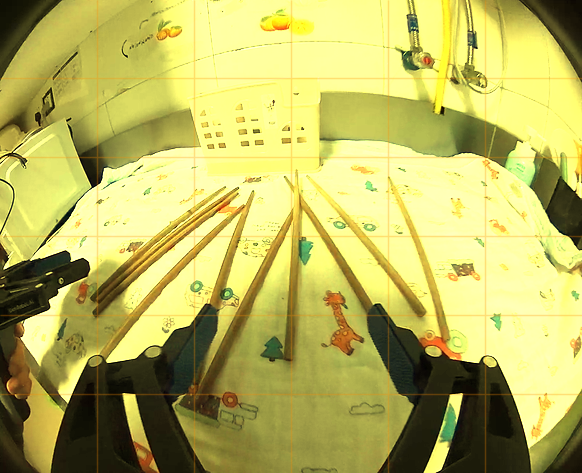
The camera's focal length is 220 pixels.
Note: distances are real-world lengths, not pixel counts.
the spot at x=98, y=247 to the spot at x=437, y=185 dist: 527 mm
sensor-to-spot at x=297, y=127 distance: 279 mm
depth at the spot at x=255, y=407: 115 mm
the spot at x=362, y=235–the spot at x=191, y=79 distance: 455 mm
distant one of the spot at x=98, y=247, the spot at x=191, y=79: the spot at x=191, y=79
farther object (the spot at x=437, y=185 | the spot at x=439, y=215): the spot at x=437, y=185
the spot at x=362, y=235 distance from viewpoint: 214 mm
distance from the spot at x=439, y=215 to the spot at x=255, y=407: 279 mm
